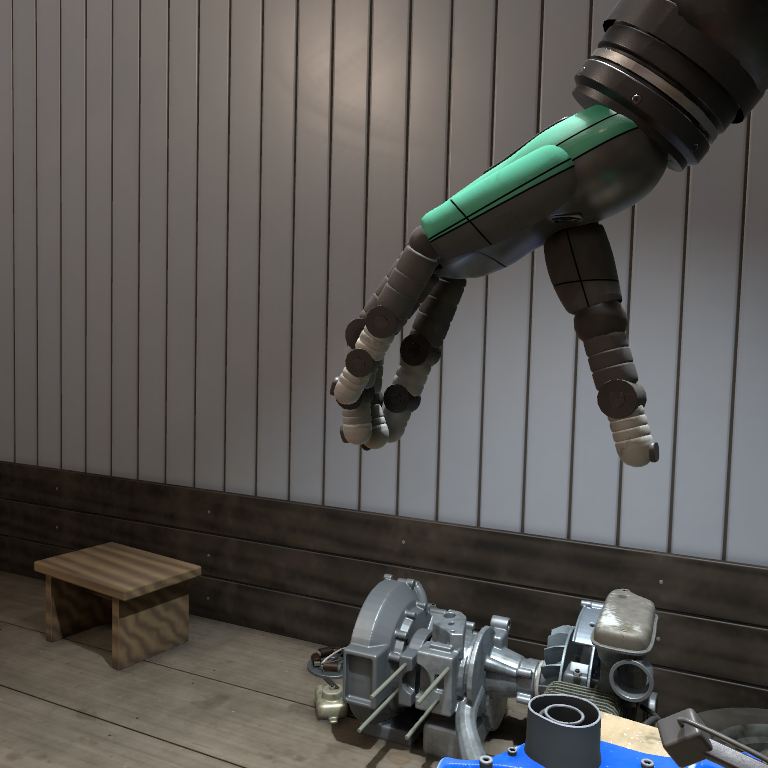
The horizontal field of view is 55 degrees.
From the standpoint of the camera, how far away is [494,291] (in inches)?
62.04

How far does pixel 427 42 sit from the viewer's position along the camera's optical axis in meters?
1.61

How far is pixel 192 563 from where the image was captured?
193.9cm

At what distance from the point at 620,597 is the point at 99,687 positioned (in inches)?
42.42

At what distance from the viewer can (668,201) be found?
1421 millimetres

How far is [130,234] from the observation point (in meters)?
2.00

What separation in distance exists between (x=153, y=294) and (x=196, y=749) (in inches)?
45.08

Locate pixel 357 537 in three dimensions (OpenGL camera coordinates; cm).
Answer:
(-6.2, -35.9, -172.5)

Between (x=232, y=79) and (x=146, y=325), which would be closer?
(x=232, y=79)

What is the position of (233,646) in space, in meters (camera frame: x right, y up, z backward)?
(-0.360, -0.627, -1.761)

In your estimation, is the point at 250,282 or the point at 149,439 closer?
the point at 250,282

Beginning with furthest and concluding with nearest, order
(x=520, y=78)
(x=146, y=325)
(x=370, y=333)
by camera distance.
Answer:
(x=146, y=325)
(x=520, y=78)
(x=370, y=333)

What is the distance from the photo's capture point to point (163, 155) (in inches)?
76.43

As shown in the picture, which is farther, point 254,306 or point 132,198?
point 132,198

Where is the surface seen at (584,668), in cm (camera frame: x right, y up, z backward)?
(32.0, -45.4, -117.5)

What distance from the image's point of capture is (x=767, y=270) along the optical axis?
1354 millimetres

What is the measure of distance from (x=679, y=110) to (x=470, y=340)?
1340 millimetres

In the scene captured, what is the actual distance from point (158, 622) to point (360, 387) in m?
1.58

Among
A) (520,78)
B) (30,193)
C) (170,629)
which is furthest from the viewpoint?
(30,193)

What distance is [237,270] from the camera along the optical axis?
6.093 ft

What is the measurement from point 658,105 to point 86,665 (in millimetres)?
1733

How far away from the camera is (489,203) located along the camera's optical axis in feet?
0.92

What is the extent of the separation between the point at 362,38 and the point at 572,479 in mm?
1090
